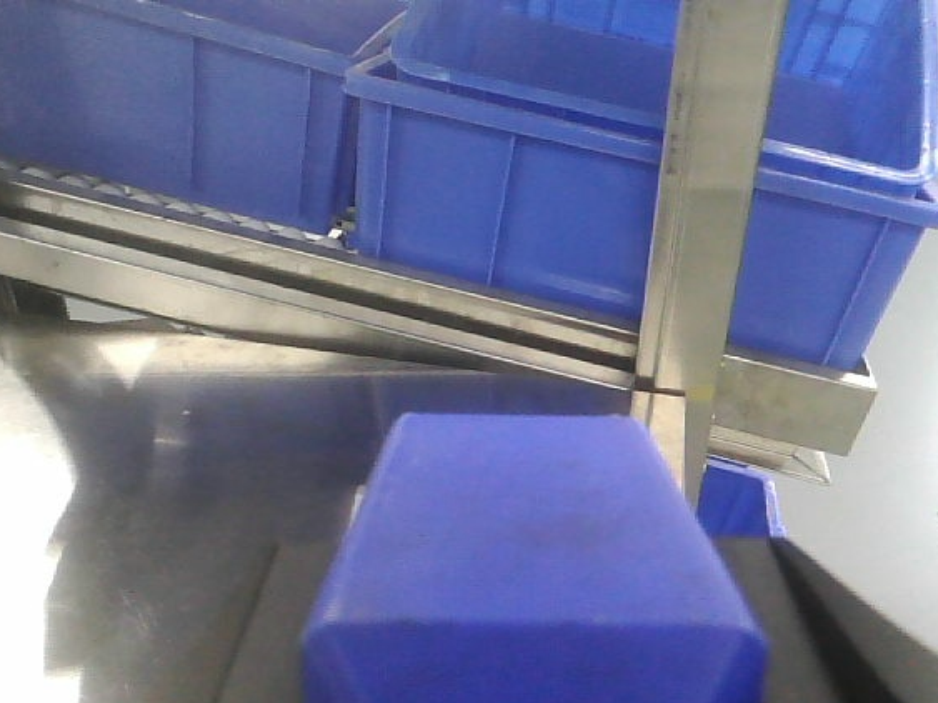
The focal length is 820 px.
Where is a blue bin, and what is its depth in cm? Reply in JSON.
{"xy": [532, 632], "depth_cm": 7.5}
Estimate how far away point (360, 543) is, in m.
0.088
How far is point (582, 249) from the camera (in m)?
0.672
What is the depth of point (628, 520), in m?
0.092
